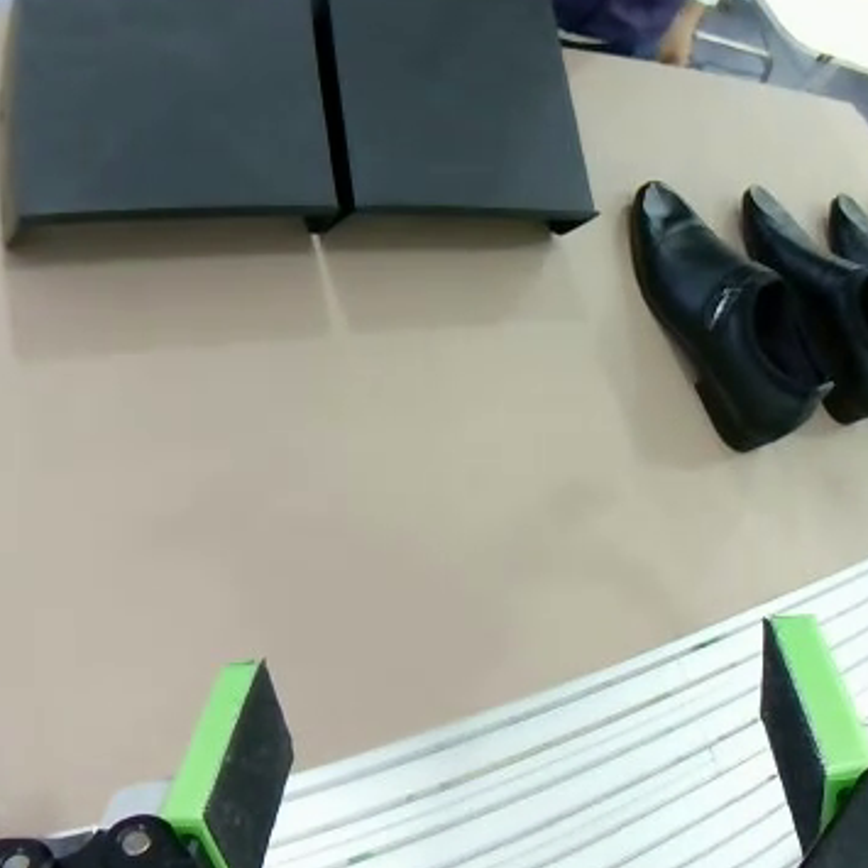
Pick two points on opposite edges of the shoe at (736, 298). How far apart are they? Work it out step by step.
Physical span: about 10.6 cm
Endpoints: (670, 335), (777, 276)
Span in the image = sqrt((777 - 670)^2 + (335 - 276)^2) = 122 px
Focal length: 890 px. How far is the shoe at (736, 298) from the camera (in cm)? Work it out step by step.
Distance = focal length * physical span / span in the image = 890 * 10.6 / 122 = 77.3 cm
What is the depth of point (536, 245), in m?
0.745
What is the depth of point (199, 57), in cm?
54.3
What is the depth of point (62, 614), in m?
0.447
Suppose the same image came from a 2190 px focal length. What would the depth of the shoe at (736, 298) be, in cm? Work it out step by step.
Distance = focal length * physical span / span in the image = 2190 * 10.6 / 122 = 190.3 cm
